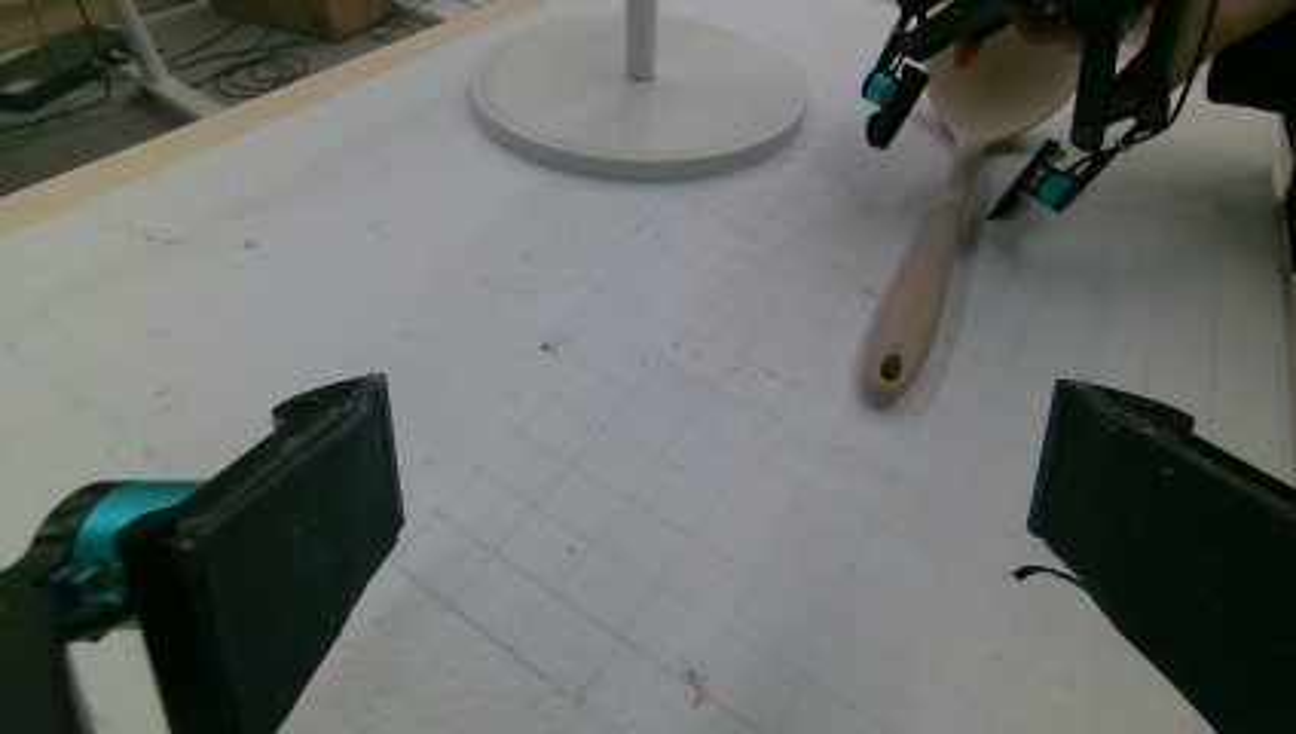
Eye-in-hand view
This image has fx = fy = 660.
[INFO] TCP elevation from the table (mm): 99
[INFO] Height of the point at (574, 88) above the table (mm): 17
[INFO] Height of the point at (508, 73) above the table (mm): 17
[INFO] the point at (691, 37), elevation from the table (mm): 23
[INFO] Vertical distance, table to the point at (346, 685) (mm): 0
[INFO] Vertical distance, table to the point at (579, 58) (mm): 20
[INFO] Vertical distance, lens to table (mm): 182
